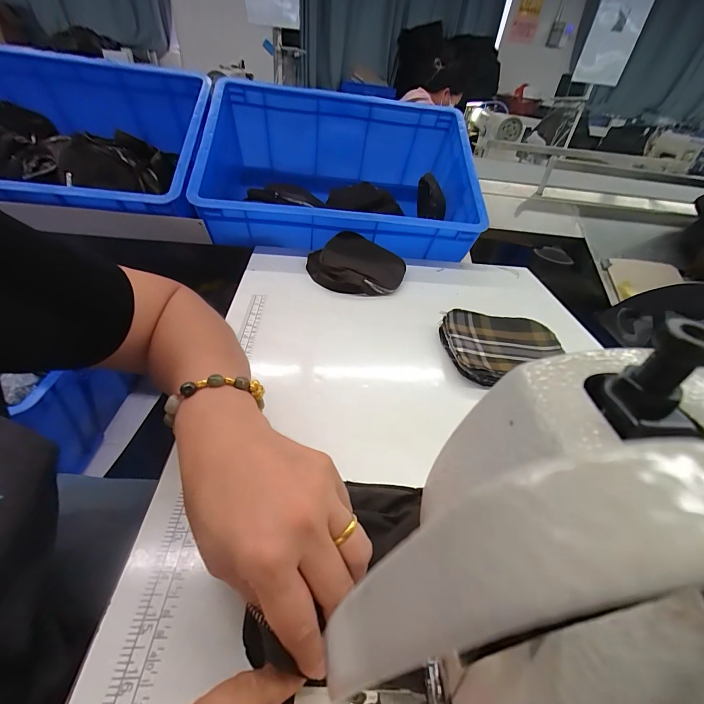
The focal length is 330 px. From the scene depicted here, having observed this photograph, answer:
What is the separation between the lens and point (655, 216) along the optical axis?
3.347 feet

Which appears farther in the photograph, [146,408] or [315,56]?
[315,56]

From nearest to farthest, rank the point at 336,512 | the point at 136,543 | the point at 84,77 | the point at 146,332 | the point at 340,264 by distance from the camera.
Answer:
the point at 336,512 → the point at 136,543 → the point at 146,332 → the point at 340,264 → the point at 84,77

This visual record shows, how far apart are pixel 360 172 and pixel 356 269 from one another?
18.55 inches

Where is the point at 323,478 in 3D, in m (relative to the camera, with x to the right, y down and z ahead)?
(-0.017, 0.075, 0.198)

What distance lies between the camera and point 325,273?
52.9 cm

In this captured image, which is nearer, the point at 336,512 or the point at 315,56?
the point at 336,512

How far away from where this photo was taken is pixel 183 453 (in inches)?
7.80

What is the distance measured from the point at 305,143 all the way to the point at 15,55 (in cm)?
52.8

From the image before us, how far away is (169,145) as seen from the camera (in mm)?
702

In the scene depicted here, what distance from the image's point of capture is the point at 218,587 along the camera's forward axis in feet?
0.725

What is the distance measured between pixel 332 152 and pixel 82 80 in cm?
48.6

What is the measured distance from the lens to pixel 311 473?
19.7 centimetres

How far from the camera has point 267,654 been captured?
17.4cm

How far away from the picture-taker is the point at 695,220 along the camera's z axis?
0.977 meters

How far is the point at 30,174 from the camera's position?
0.520m

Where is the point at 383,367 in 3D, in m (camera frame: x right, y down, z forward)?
(0.047, 0.024, 0.505)

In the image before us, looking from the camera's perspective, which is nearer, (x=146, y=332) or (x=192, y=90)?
(x=146, y=332)

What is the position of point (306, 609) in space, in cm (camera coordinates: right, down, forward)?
(-2.3, 12.9, 16.7)

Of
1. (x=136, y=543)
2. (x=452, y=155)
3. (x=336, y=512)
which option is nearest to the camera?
(x=336, y=512)

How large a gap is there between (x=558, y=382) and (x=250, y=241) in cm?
61.2

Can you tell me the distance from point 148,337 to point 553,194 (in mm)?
1149

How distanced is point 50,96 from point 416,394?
870mm
